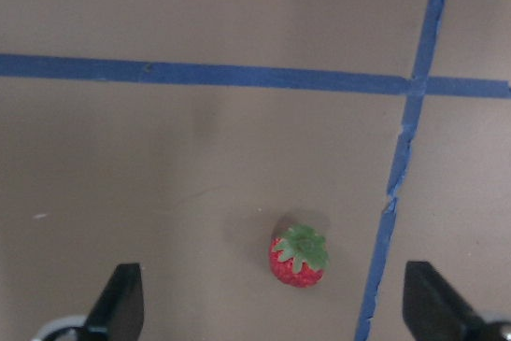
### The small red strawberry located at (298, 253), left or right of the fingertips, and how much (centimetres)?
right by 1.6cm

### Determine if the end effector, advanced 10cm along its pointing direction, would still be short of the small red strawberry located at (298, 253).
no

